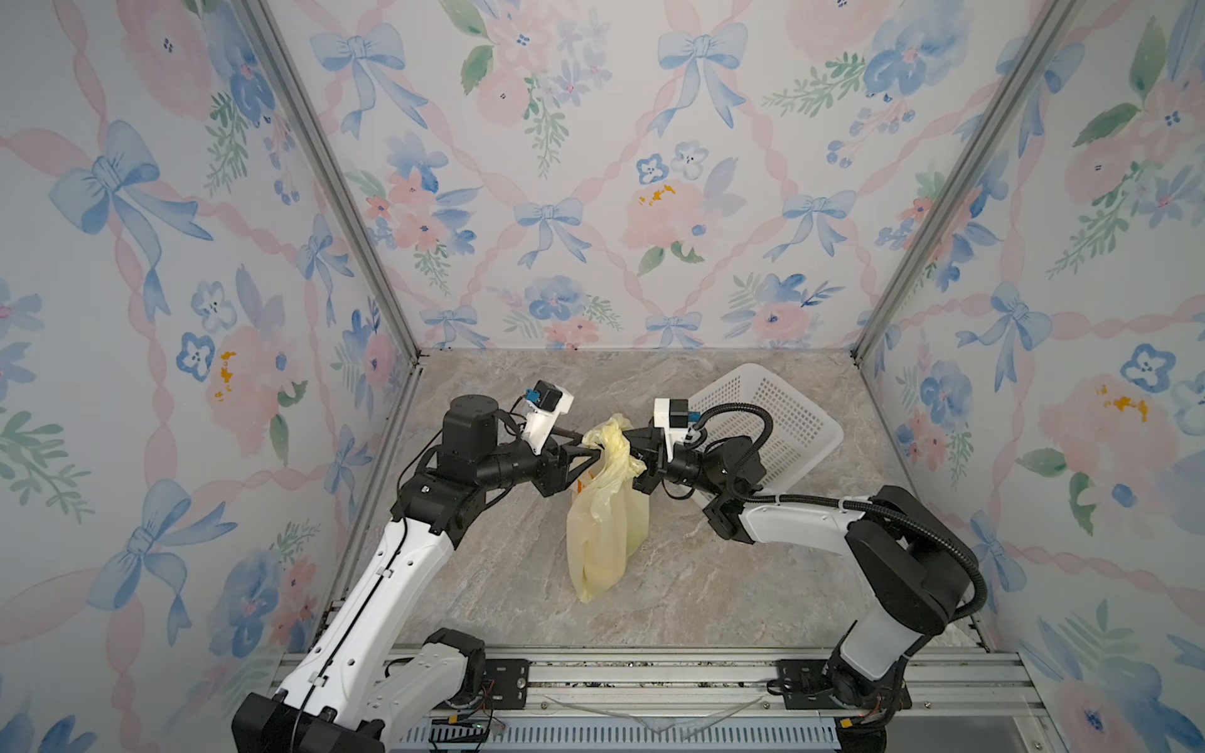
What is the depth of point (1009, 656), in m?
0.80
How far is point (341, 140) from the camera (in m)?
0.86
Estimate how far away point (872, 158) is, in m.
0.89
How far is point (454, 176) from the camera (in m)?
0.92
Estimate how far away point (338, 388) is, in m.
0.95
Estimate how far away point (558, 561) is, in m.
0.89
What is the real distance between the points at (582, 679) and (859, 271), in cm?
103.6
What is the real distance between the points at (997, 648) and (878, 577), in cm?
60.2
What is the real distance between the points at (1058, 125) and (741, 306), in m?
0.61
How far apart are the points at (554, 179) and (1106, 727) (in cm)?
123.1
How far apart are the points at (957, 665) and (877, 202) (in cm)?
86.8
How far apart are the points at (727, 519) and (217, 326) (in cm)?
75.0
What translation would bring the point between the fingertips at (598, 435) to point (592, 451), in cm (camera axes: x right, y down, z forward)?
-0.8, 2.1, -1.4
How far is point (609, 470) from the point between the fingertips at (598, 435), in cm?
5.4
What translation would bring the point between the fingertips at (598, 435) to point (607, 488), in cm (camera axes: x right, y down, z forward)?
1.3, 7.0, -3.7
